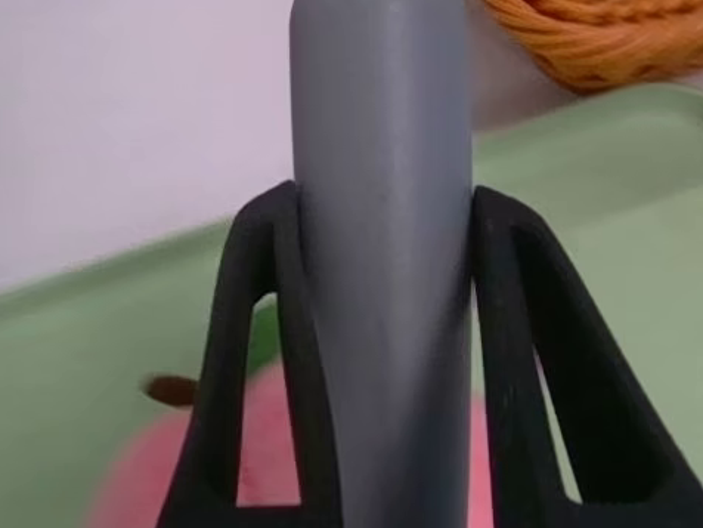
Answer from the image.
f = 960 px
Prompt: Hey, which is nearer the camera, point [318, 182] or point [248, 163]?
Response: Point [318, 182].

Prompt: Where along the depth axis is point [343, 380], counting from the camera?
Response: 125 millimetres.

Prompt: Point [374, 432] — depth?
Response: 124 millimetres.

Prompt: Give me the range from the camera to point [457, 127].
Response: 127 millimetres.

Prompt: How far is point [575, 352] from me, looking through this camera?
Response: 108 millimetres.

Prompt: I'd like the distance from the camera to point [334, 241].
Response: 124 millimetres.

